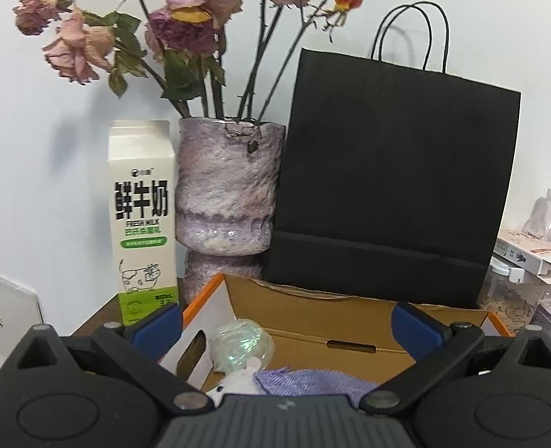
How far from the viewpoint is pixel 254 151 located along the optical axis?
1.101 feet

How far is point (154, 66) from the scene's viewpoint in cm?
34.4

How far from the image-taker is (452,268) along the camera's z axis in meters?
0.33

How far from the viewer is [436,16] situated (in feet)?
1.16

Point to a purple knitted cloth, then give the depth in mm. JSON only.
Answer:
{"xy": [311, 382], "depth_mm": 227}

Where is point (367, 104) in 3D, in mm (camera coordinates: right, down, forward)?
(94, -124, 313)

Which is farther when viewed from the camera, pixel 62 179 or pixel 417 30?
pixel 62 179

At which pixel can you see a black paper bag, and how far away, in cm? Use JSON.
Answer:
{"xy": [390, 195], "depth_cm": 32.9}

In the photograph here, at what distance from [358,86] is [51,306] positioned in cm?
75.8

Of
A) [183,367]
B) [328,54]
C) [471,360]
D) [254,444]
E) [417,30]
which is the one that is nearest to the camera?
[254,444]

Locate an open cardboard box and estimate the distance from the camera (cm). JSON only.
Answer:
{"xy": [332, 326], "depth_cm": 36.3}

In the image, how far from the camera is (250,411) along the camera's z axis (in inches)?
2.21

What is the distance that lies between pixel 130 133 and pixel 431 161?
0.32 meters

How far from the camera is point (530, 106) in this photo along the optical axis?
1.184ft

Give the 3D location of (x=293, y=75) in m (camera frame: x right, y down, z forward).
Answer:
(0.023, -0.200, 0.410)

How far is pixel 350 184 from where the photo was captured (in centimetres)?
33.5

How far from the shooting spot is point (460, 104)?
0.942 feet

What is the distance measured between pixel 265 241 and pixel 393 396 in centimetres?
31.4

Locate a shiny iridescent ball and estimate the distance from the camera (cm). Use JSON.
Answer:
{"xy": [241, 344], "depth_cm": 27.2}

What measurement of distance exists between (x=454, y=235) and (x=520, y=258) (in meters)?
0.11

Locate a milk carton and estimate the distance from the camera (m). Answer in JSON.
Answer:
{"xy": [142, 217], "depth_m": 0.327}

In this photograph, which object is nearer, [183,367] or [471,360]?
[471,360]
